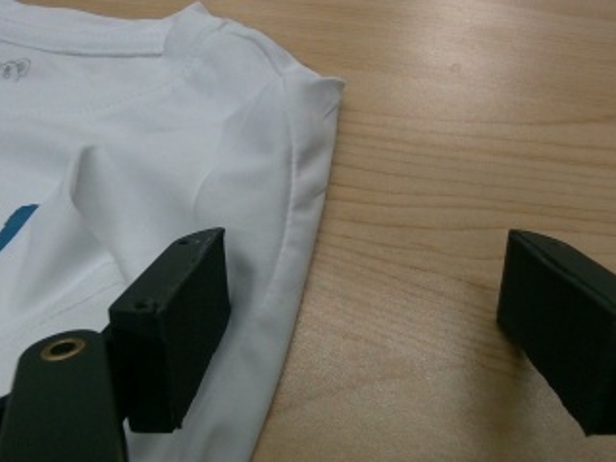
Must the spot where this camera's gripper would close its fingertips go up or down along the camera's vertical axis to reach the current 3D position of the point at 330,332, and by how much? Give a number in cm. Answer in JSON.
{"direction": "down", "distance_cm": 1.9}

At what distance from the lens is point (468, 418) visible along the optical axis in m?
0.09

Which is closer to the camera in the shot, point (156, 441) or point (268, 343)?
point (156, 441)

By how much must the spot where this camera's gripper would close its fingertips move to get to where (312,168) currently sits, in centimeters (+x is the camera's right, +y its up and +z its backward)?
(-1.3, 2.5, -1.4)

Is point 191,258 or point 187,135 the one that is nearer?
point 191,258

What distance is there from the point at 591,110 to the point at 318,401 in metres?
0.13

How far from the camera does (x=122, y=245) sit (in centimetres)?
12.1

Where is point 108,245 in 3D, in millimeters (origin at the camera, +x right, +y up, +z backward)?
(-56, -4, -121)

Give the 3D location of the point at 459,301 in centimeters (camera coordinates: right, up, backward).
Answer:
(3.9, -1.8, -10.7)

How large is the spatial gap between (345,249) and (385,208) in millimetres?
18

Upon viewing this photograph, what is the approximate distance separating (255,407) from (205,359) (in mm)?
25

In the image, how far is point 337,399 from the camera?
0.318 feet

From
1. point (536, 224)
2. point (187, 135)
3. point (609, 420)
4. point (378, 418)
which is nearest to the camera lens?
point (609, 420)

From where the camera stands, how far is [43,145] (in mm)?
141

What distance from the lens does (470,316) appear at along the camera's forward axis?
0.343 ft

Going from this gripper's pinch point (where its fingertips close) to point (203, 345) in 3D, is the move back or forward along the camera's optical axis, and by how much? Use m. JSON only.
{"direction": "back", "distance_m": 0.032}

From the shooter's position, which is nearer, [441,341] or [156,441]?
[156,441]

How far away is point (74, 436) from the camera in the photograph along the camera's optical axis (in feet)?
0.16

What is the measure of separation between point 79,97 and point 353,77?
97 millimetres

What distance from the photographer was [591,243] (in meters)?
0.11

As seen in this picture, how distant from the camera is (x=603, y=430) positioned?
0.06 m

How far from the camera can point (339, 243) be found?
0.385ft

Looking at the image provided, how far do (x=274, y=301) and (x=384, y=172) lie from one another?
2.07 inches

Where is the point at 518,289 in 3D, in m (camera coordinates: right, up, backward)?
(0.042, -0.012, -0.081)

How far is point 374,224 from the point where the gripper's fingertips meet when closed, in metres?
0.01

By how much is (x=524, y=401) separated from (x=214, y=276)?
7.6cm

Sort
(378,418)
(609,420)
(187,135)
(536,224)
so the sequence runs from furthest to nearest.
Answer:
(187,135), (536,224), (378,418), (609,420)
